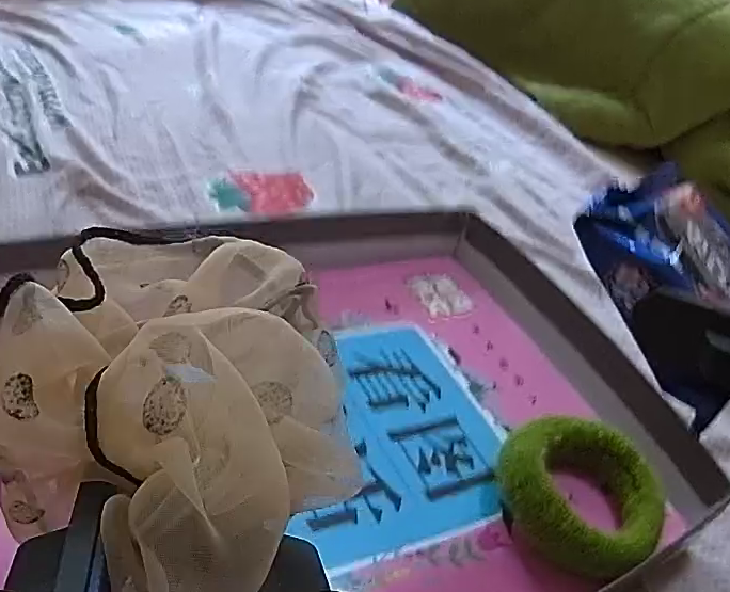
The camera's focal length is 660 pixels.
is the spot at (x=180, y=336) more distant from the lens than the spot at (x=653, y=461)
no

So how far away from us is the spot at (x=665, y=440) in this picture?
28.5 centimeters

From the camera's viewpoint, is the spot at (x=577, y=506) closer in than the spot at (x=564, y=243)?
yes

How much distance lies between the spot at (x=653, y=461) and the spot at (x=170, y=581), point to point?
26.3 centimeters

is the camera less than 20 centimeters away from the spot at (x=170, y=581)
yes

